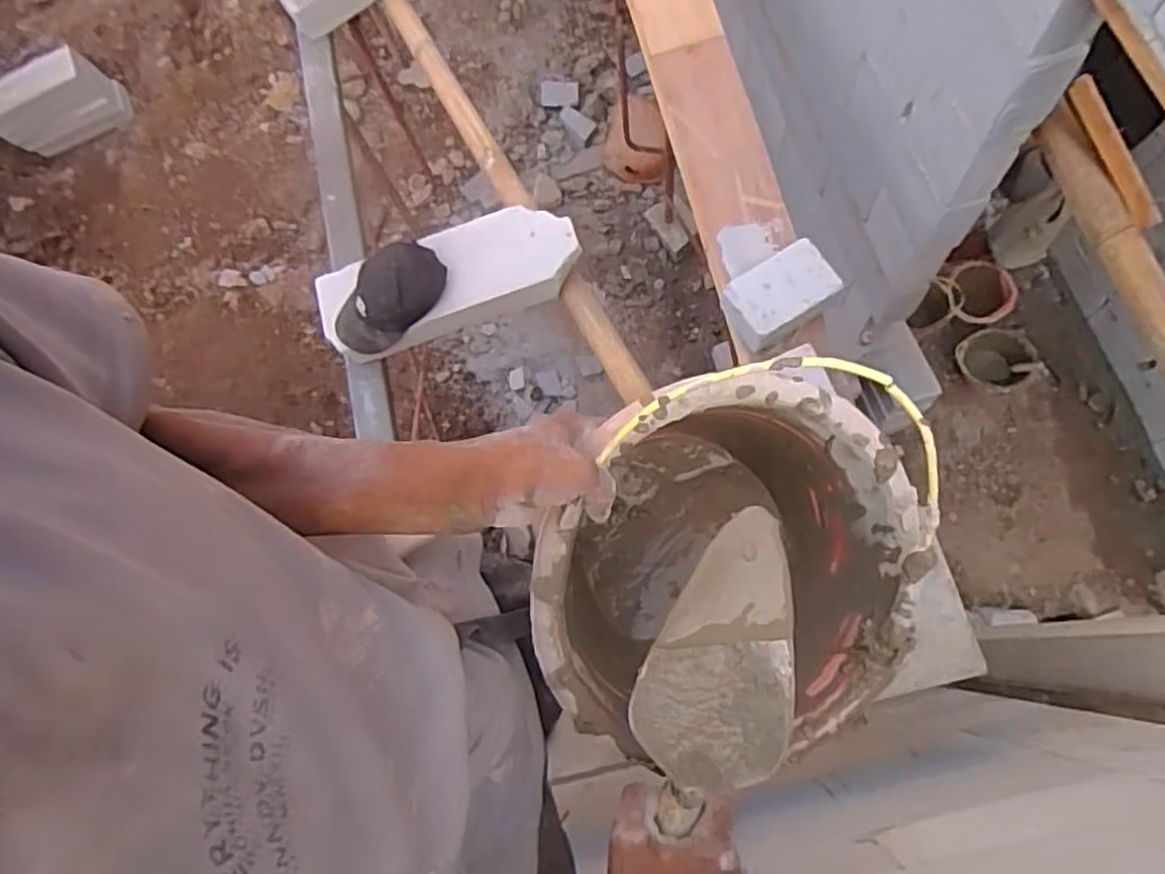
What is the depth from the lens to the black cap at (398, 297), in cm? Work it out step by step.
Edge pixels: (338, 340), (434, 251)
Real size parallel to the image plane: about 29.8 cm
Apparent size = sqrt((434 - 338)^2 + (340 - 251)^2) = 131 px
Focal length: about 710 px
Distance from the camera = focal length * real size / apparent size = 710 * 29.8 / 131 = 161.5 cm
